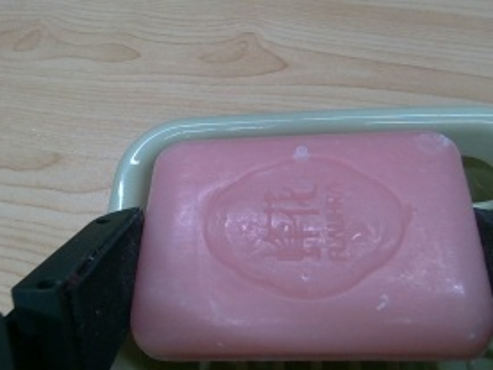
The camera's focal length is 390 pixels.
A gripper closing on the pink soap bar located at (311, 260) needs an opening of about 0.068 m.
